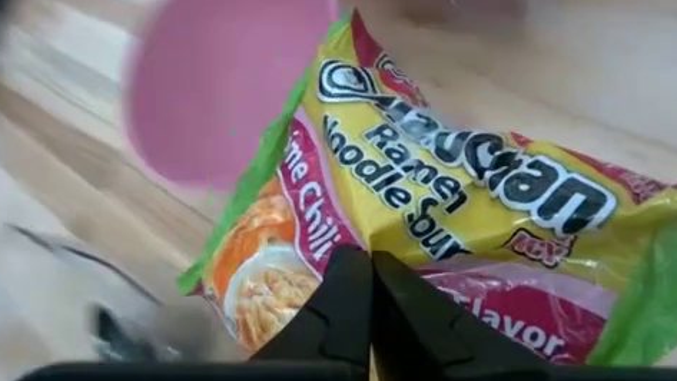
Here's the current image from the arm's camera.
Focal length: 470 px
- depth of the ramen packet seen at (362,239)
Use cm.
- 11.2 cm.
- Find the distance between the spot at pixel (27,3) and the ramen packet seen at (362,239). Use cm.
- 57.0 cm.
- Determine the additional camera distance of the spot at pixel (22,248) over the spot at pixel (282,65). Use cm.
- 11.4 cm.
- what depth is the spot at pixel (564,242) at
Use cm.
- 10.7 cm.
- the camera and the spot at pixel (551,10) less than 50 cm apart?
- Yes.
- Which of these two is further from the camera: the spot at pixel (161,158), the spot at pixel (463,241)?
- The spot at pixel (161,158).
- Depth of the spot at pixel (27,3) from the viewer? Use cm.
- 50.4 cm.
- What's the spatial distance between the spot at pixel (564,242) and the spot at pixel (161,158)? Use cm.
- 23.4 cm.
